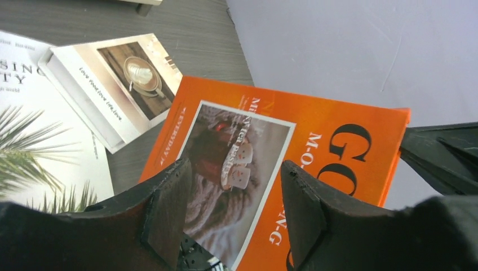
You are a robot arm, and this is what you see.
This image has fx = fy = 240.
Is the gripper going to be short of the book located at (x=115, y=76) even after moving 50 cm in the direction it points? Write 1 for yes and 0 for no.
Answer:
0
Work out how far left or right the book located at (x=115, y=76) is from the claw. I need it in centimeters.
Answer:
Just about 18.8 cm left.
